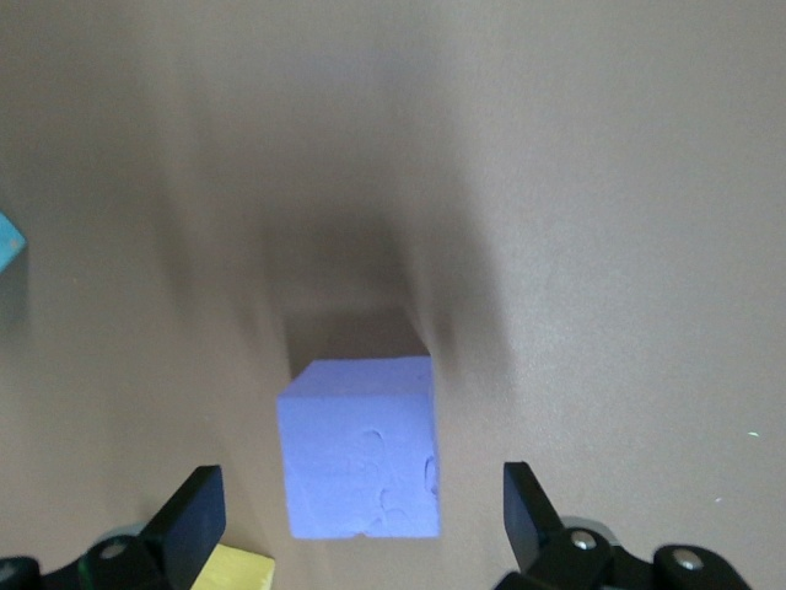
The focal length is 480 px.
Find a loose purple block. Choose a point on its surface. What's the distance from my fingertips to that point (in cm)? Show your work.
Where the fingertips would meet: at (364, 470), depth ≈ 16.4 cm
Loose purple block: at (361, 462), depth ≈ 17.2 cm
Forward = object depth - fingertip depth = 17.2 - 16.4 = 0.8 cm
Right of the fingertips ≈ -0.2 cm
Down from the fingertips ≈ 0.0 cm
Total distance = √(forward² + right² + down²) = √(0.8² + (-0.2)² + 0.0²) = 0.8 cm
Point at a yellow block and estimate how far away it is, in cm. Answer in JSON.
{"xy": [235, 572], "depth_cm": 23.0}
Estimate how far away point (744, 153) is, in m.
0.203
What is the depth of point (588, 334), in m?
0.219
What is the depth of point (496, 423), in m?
0.229
